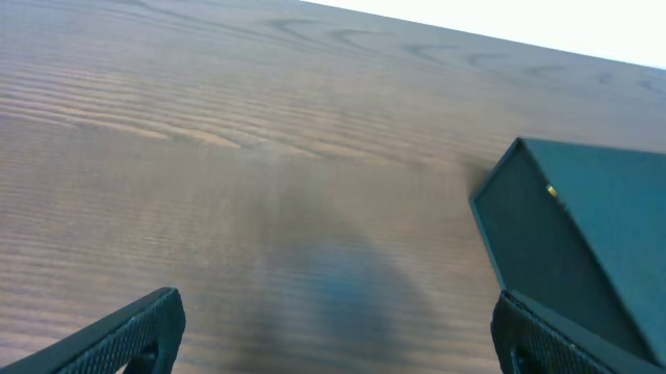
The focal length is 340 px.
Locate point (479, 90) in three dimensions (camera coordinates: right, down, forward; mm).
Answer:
(193, -131, 453)

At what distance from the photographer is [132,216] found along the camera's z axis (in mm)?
245

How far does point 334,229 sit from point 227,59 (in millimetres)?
253

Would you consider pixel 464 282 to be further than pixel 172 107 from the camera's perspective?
No

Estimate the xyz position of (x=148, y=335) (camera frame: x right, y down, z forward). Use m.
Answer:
(-0.044, 0.035, 0.079)

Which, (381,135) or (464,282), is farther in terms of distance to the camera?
(381,135)

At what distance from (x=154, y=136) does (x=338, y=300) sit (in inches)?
8.40

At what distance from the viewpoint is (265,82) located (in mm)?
377

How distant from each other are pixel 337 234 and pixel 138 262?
140 millimetres

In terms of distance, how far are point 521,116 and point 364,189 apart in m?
0.267

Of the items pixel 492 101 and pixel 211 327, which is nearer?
pixel 211 327

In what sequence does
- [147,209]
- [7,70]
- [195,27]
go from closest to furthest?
[147,209] < [7,70] < [195,27]

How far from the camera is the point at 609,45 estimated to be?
1.982 feet

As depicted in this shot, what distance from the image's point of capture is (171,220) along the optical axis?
0.248 meters

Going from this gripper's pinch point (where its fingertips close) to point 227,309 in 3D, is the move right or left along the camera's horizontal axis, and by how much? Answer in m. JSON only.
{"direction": "left", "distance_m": 0.068}

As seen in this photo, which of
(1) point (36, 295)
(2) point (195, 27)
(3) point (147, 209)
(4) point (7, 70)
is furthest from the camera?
(2) point (195, 27)

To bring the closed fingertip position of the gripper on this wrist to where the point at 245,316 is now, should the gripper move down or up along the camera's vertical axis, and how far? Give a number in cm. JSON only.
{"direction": "down", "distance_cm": 4.8}

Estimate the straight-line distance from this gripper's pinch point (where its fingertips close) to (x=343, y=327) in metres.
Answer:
0.139

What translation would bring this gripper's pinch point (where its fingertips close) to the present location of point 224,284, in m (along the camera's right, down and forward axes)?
(-0.074, 0.031, 0.130)

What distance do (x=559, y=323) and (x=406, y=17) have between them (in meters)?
0.589

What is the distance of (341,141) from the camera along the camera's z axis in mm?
337

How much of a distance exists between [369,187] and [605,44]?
0.602 m

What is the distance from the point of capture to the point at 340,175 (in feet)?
1.009

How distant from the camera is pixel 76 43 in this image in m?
0.362

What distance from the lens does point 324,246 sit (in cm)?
25.7

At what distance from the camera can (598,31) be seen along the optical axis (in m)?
0.585

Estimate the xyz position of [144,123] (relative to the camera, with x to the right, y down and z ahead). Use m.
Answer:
(-0.174, -0.059, 0.305)
